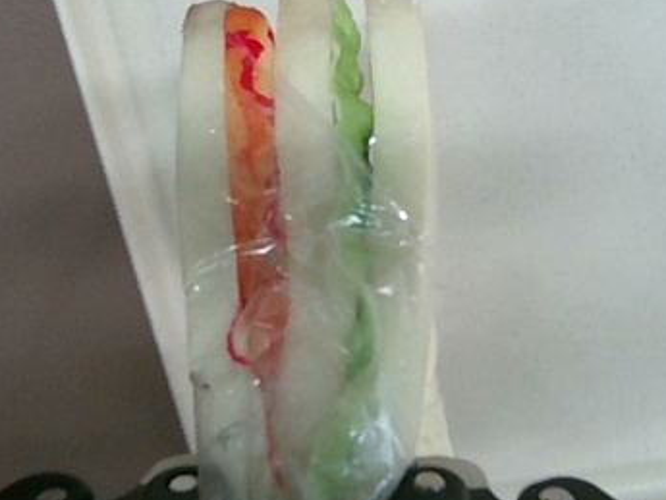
Along the camera's viewing axis, the surface at <190, 412> is 10.8 in out.
The range from the camera to the surface at <8, 352> is 11.2 in.
Measured from the camera, the surface at <284, 64> is 5.4 in away.
